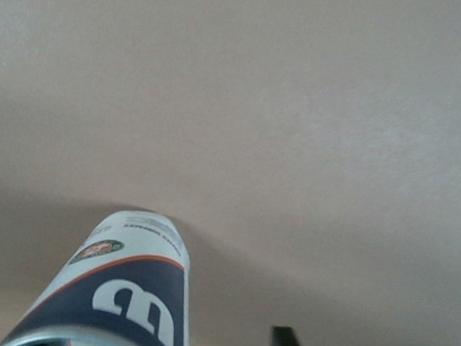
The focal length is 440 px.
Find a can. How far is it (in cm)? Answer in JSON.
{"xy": [114, 305], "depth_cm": 14.2}
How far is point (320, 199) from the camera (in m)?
0.332
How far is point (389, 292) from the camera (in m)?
0.346
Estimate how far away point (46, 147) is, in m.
0.318
